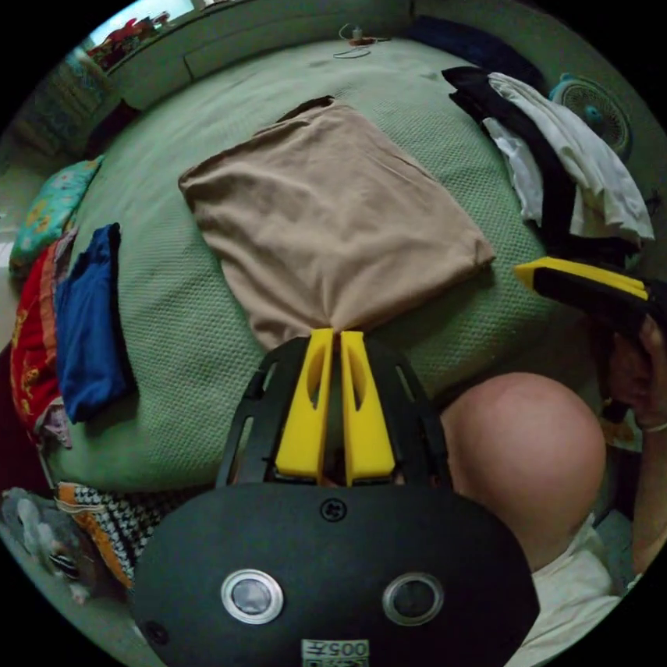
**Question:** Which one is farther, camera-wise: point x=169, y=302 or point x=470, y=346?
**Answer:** point x=169, y=302

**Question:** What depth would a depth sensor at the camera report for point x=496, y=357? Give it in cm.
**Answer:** 25.0

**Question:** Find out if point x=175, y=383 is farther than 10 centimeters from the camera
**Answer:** Yes

